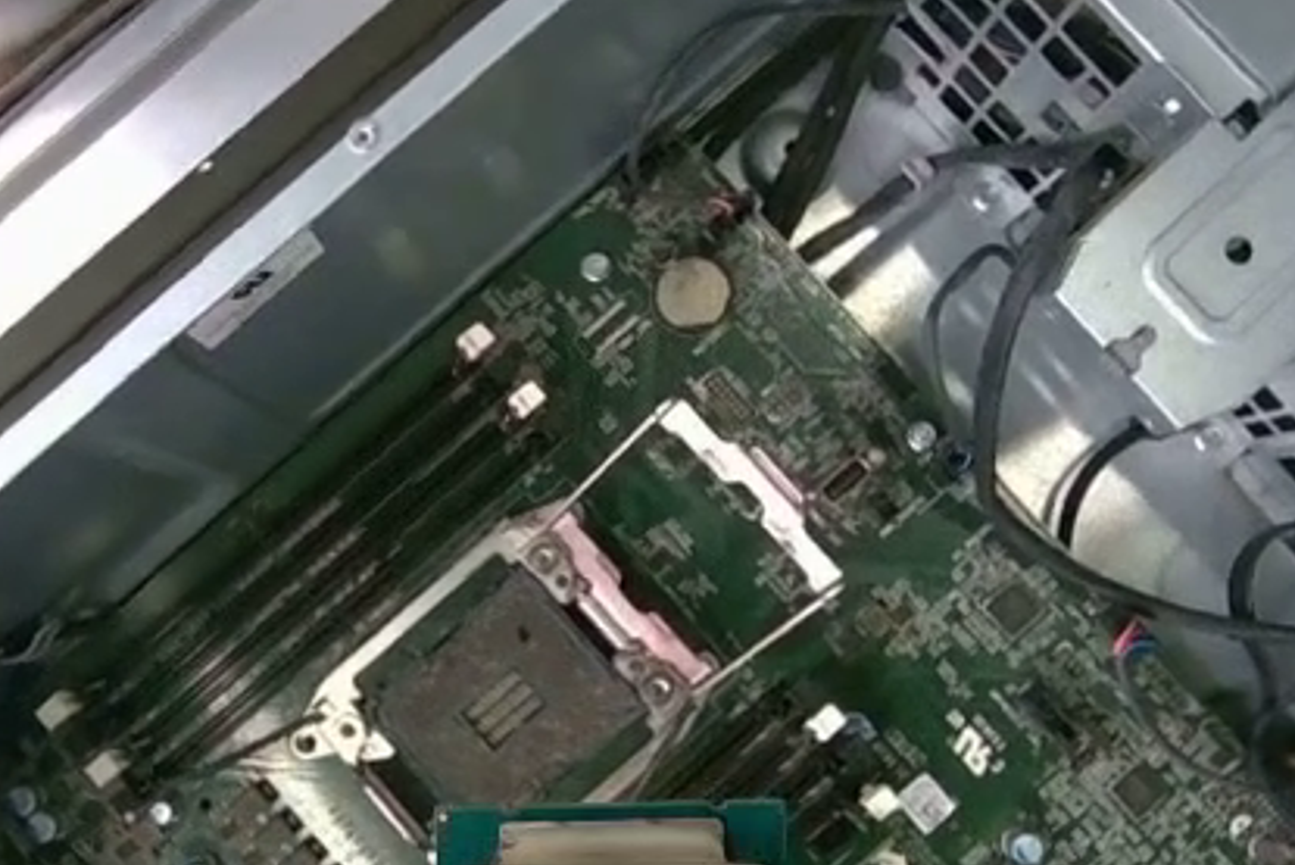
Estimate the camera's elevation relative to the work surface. The camera is at 0.357 m.
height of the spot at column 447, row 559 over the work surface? It's 0.020 m up.
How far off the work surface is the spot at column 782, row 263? It's 0.017 m up.
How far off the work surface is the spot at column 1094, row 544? It's 0.000 m up.
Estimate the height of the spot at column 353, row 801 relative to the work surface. Its height is 0.020 m.
